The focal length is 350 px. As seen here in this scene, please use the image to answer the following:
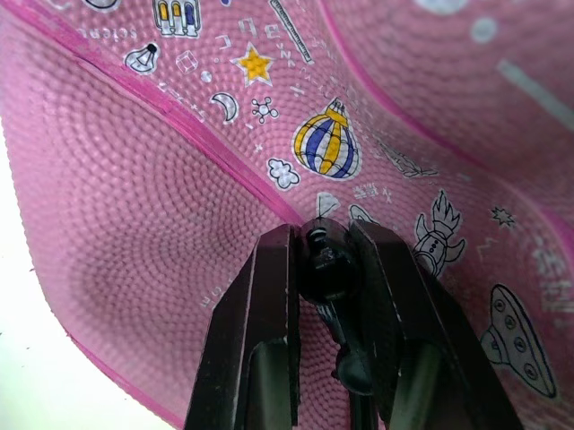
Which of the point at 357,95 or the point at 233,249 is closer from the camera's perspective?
the point at 357,95

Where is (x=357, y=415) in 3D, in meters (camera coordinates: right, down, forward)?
(0.019, 0.055, 0.095)

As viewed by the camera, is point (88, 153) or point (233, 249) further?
point (233, 249)

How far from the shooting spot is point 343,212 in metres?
0.10

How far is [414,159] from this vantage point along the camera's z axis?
7.2 cm

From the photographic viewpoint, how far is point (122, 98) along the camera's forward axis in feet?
0.24

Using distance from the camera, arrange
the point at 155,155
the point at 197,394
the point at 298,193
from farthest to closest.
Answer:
the point at 298,193 → the point at 155,155 → the point at 197,394

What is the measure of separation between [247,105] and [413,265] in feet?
0.18

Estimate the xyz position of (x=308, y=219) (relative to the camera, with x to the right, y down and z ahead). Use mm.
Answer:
(6, 2, 101)

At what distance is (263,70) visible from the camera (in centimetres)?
8.6

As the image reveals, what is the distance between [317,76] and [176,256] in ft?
0.19

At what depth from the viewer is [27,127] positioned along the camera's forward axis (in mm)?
69

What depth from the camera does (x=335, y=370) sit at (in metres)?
0.10

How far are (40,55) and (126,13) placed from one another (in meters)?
0.02

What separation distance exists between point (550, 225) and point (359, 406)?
6.6cm

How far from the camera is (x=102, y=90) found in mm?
70

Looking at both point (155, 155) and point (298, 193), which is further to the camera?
point (298, 193)

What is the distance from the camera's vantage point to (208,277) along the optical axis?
0.09 metres

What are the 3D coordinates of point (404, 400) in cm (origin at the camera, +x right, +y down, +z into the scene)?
(2.1, 3.5, 6.4)

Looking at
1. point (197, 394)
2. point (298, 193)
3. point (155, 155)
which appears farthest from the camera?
point (298, 193)

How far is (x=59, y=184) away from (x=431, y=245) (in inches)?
3.40

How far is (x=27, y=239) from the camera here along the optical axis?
7.6cm

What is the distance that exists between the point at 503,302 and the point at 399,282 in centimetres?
2.4
